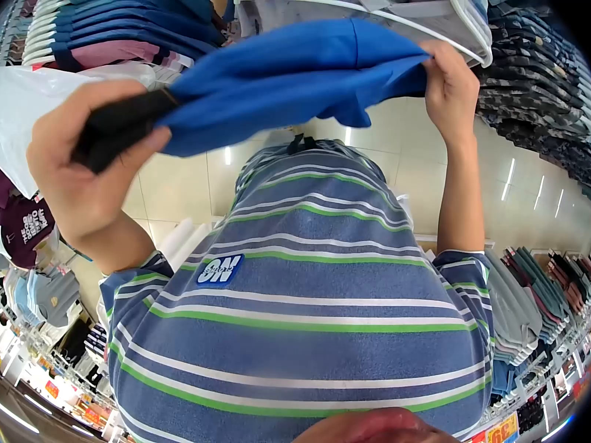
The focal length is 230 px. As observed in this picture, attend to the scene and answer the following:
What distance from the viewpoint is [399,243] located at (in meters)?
0.243

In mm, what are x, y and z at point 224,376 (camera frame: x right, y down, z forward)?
(-51, 116, 135)

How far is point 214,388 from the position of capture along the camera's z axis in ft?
0.420

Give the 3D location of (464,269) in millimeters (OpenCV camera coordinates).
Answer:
(248, 67, 258)

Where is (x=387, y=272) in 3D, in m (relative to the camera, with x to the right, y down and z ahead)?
(0.089, 0.048, 0.201)

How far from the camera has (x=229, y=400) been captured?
0.122 meters

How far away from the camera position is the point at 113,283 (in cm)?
22.7

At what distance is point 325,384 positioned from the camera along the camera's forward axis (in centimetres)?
13.2

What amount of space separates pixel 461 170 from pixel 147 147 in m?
0.315

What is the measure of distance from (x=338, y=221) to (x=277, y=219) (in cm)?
7.1

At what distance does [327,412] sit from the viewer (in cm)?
11.6

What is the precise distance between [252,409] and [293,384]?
36mm

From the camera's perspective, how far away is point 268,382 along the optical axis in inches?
5.23

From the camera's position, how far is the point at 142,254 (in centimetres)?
26.2

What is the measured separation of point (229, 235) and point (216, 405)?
0.191 meters

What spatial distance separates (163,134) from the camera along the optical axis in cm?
10.5
